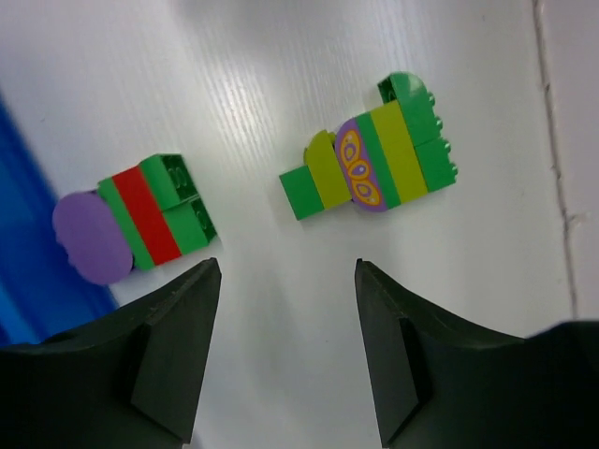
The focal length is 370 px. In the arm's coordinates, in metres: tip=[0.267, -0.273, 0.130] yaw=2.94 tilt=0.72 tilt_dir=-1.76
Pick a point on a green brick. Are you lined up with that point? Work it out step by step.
Green brick: pixel (302, 195)
Spot straight below the gripper: (294, 225)
Gap right in the picture ~ 0.006 m
Gap up in the picture ~ 0.024 m
Picture right, in the arm's axes = (cos(yaw), sin(yaw)) = (cos(2.94), sin(2.94)) = (-0.980, 0.200)
Picture up, in the arm's axes = (-sin(yaw), cos(yaw)) = (-0.200, -0.980)
Move = gap right * picture right + gap up * picture up = 0.006 * (-0.980, 0.200) + 0.024 * (-0.200, -0.980) = (-0.011, -0.022) m
Goal = tip + move = (0.267, -0.273) + (-0.011, -0.022) = (0.256, -0.295) m
Distance to move = sqrt((-0.011)**2 + (-0.022)**2) = 0.025 m
Lined up (within 0.02 m)? 0.025 >= 0.02, so no
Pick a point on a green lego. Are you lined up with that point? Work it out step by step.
Green lego: pixel (165, 172)
Spot straight below the gripper: (294, 225)
Gap right in the picture ~ -0.072 m
Gap up in the picture ~ 0.039 m
Picture right, in the arm's axes = (cos(yaw), sin(yaw)) = (cos(2.94), sin(2.94)) = (-0.980, 0.200)
Picture up, in the arm's axes = (-sin(yaw), cos(yaw)) = (-0.200, -0.980)
Move = gap right * picture right + gap up * picture up = -0.072 * (-0.980, 0.200) + 0.039 * (-0.200, -0.980) = (0.063, -0.053) m
Goal = tip + move = (0.267, -0.273) + (0.063, -0.053) = (0.330, -0.326) m
Distance to move = sqrt(0.063**2 + (-0.053)**2) = 0.082 m
Lined up (within 0.02 m)? 0.082 >= 0.02, so no
